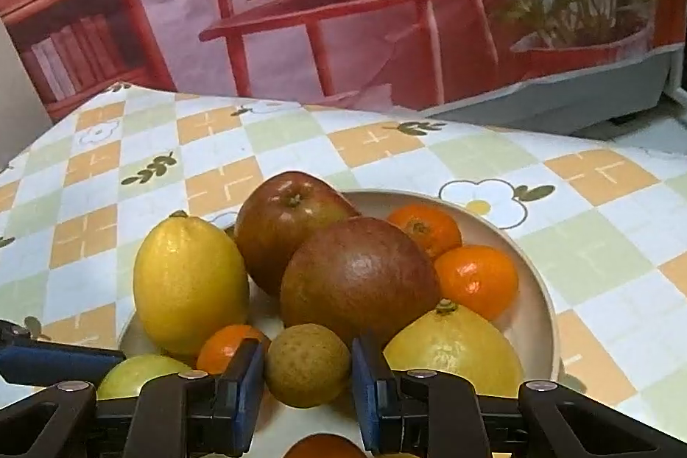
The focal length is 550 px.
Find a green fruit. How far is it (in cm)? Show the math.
Position in the image: (305, 366)
Edges: (307, 324), (307, 407)
Size in pixels = 407 - 324 = 83 px
Real size ≈ 2.3 cm
Distance from the camera = focal length × real size / size in pixels = 550 × 2.3 / 83 = 15.2 cm
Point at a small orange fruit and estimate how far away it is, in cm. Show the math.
Position in the image: (478, 276)
Edges: (439, 256), (515, 296)
Size in pixels = √((515 - 439)² + (296 - 256)²) = 86 px
Real size ≈ 3.8 cm
Distance from the camera = focal length × real size / size in pixels = 550 × 3.8 / 86 = 24.3 cm
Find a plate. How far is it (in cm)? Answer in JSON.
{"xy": [531, 329], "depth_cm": 21.6}
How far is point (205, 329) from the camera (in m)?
0.241
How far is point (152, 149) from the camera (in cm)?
46.1
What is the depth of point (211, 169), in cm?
41.1
